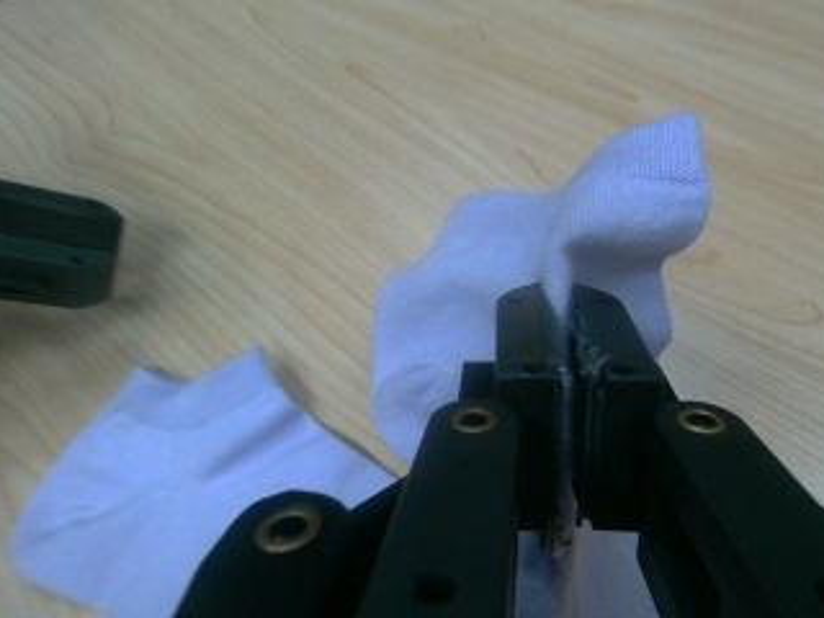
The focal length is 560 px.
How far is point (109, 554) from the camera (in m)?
0.178
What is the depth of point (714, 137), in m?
0.244
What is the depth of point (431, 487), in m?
0.060
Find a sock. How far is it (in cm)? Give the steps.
Position in the image: (194, 446)
Edge pixels: (20, 571), (297, 407)
Apparent size = √((297 − 20)² + (571 − 407)²) = 322 px
Real size ≈ 10.2 cm
Distance from the camera = focal length × real size ÷ apparent size = 560 × 10.2 ÷ 322 = 17.7 cm
